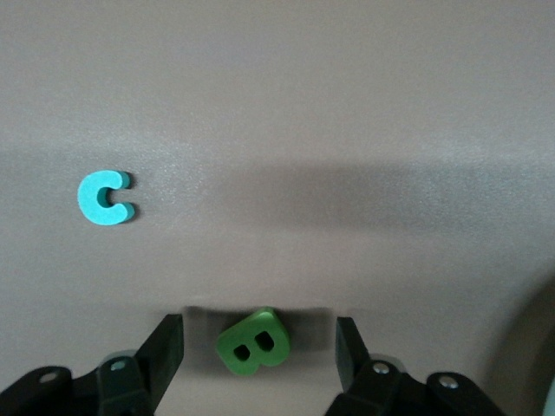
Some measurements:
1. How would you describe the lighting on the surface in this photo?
Dim and uneven, with soft shadows
2. What is the distance between the camera and point 336,381? (in inches)
6.4
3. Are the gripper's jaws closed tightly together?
No, there is a wide gap between the jaws.
4. How much distance separates the camera from the blue letter at 107,198? (in inches)
6.1
5. Estimate the distance that separates point 336,381 and the blue letter at 107,198. (in inches)
5.5
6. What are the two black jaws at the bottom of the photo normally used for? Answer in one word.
Gripping
